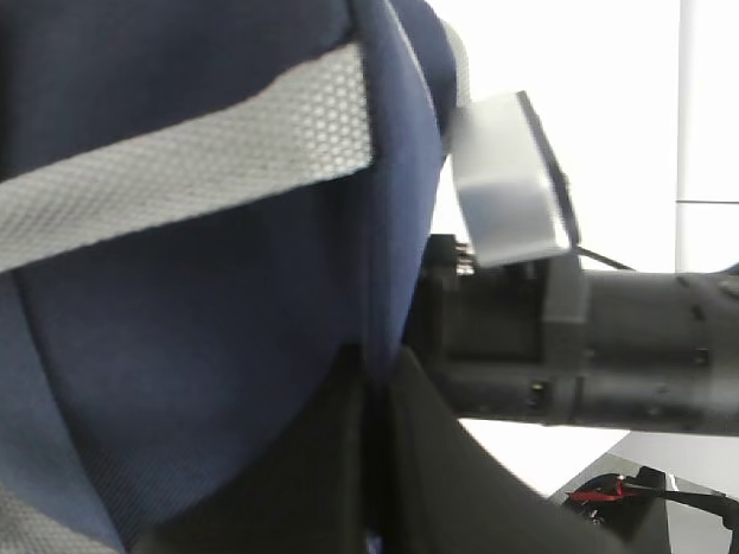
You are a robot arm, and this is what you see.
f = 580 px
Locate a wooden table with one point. Not visible
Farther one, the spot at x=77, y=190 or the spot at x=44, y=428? The spot at x=44, y=428
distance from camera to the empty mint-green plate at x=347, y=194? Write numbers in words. No empty mint-green plate visible
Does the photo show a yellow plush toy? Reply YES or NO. NO
